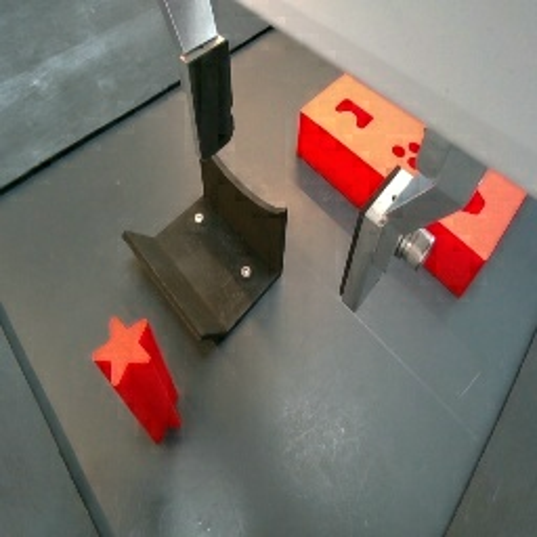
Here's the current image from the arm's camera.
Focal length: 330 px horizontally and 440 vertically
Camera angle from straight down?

35°.

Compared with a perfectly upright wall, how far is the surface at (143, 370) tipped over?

5°.

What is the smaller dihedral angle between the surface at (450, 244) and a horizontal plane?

90°.

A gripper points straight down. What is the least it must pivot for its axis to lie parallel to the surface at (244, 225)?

3°.

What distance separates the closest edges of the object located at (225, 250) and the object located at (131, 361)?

3 centimeters.

